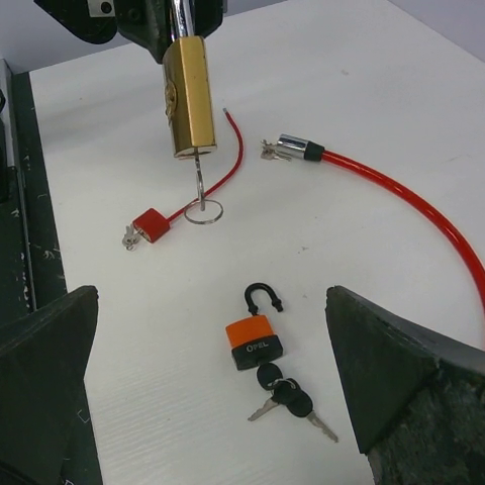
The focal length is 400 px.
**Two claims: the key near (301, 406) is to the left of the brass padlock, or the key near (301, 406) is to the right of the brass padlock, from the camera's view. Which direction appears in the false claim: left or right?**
Left.

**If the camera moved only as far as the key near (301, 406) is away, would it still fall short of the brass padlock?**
No.

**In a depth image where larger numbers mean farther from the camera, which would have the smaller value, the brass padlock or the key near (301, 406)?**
The brass padlock.

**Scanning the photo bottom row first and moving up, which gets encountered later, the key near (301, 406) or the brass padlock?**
The brass padlock.

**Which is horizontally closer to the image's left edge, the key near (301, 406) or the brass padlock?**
The brass padlock.

